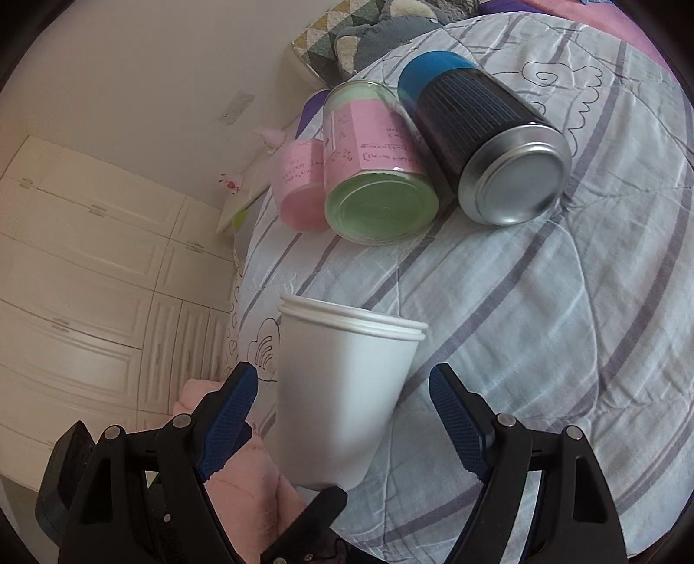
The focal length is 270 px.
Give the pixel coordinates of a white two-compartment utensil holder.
The camera can't see the white two-compartment utensil holder from here.

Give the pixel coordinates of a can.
486,143

